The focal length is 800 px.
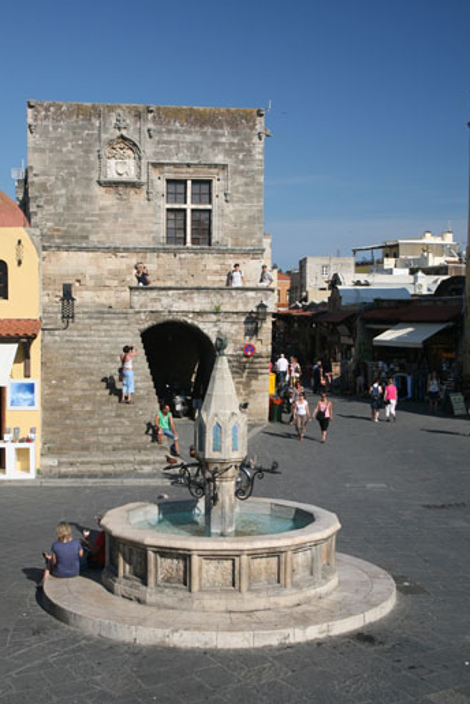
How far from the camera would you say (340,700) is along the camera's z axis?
6834 millimetres

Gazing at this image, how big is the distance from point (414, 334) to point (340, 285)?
565 inches

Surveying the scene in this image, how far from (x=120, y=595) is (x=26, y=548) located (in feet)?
9.96

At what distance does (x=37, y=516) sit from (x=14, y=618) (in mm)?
4834

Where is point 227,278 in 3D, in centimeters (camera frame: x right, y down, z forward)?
(-25, -244, 2644)

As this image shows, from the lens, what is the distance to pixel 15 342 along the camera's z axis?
17.4 meters

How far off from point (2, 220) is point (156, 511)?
15445 millimetres

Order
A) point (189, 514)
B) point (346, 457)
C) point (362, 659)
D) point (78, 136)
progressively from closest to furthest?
point (362, 659), point (189, 514), point (346, 457), point (78, 136)

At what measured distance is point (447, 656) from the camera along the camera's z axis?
305 inches

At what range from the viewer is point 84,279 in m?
26.9

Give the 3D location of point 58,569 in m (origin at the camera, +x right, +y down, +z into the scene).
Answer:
(-2.15, 2.64, 9.62)

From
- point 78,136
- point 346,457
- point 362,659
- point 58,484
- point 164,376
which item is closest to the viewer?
point 362,659

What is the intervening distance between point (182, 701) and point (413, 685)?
2.09 meters

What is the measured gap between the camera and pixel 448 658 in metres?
7.71

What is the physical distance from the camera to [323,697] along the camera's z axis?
689 cm

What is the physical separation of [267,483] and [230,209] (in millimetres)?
13035

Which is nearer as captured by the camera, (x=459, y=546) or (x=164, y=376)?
(x=459, y=546)

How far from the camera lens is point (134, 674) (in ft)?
24.1

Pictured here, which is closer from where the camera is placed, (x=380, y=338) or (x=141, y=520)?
(x=141, y=520)

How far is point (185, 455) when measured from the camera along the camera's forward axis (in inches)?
748

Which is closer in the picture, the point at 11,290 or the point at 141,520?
the point at 141,520

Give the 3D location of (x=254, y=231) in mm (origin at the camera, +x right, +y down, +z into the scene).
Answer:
(675, -4087, 27158)

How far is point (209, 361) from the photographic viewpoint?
2798 centimetres
